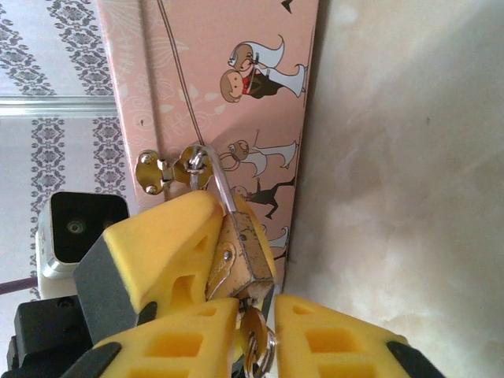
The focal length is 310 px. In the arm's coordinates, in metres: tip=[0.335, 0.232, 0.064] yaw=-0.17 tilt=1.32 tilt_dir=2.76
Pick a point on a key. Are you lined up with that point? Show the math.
Key: pixel (256, 335)
Going straight down, the gripper lands at: (401, 284)
Offset right in the picture ~ 0.007 m (as if seen from straight overhead; perspective puts the point's pixel left of the landing spot)
Offset up in the picture ~ -0.004 m
Picture right, in the arm's axes = (cos(yaw), sin(yaw)) = (cos(-0.17), sin(-0.17)) = (0.986, -0.169)
Picture up, in the arm's axes = (-sin(yaw), cos(yaw)) = (0.169, 0.986)
Move = offset right * picture right + offset up * picture up = 0.007 * (0.986, -0.169) + (-0.004) * (0.169, 0.986) = (0.006, -0.005) m
New position = tip + move = (0.335, 0.232) + (0.006, -0.005) = (0.341, 0.227) m
Length of the move = sqrt(0.006**2 + (-0.005)**2) = 0.008 m
Lined up (within 0.02 m)? 0.008 < 0.02, so yes
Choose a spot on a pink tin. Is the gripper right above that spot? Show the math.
Pink tin: pixel (220, 87)
Going straight down, the gripper lands at: (401, 284)
Offset right in the picture ~ -0.062 m
Offset up in the picture ~ 0.068 m
Picture right, in the arm's axes = (cos(yaw), sin(yaw)) = (cos(-0.17), sin(-0.17)) = (0.986, -0.169)
Picture up, in the arm's axes = (-sin(yaw), cos(yaw)) = (0.169, 0.986)
Move = offset right * picture right + offset up * picture up = -0.062 * (0.986, -0.169) + 0.068 * (0.169, 0.986) = (-0.050, 0.078) m
New position = tip + move = (0.335, 0.232) + (-0.050, 0.078) = (0.285, 0.310) m
Length of the move = sqrt((-0.050)**2 + 0.078**2) = 0.093 m
Lined up (within 0.02 m)? 0.093 >= 0.02, so no
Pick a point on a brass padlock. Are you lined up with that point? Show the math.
Brass padlock: pixel (246, 250)
Going straight down, the gripper lands at: (401, 284)
Offset right in the picture ~ -0.007 m
Offset up in the picture ~ 0.016 m
Picture right, in the arm's axes = (cos(yaw), sin(yaw)) = (cos(-0.17), sin(-0.17)) = (0.986, -0.169)
Picture up, in the arm's axes = (-sin(yaw), cos(yaw)) = (0.169, 0.986)
Move = offset right * picture right + offset up * picture up = -0.007 * (0.986, -0.169) + 0.016 * (0.169, 0.986) = (-0.004, 0.017) m
New position = tip + move = (0.335, 0.232) + (-0.004, 0.017) = (0.331, 0.249) m
Length of the move = sqrt((-0.004)**2 + 0.017**2) = 0.017 m
Lined up (within 0.02 m)? 0.017 < 0.02, so yes
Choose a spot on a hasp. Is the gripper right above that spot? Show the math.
Hasp: pixel (169, 169)
Going straight down, the gripper lands at: (401, 284)
Offset right in the picture ~ -0.060 m
Offset up in the picture ~ 0.033 m
Picture right, in the arm's axes = (cos(yaw), sin(yaw)) = (cos(-0.17), sin(-0.17)) = (0.986, -0.169)
Picture up, in the arm's axes = (-sin(yaw), cos(yaw)) = (0.169, 0.986)
Move = offset right * picture right + offset up * picture up = -0.060 * (0.986, -0.169) + 0.033 * (0.169, 0.986) = (-0.054, 0.043) m
New position = tip + move = (0.335, 0.232) + (-0.054, 0.043) = (0.281, 0.275) m
Length of the move = sqrt((-0.054)**2 + 0.043**2) = 0.069 m
Lined up (within 0.02 m)? 0.069 >= 0.02, so no
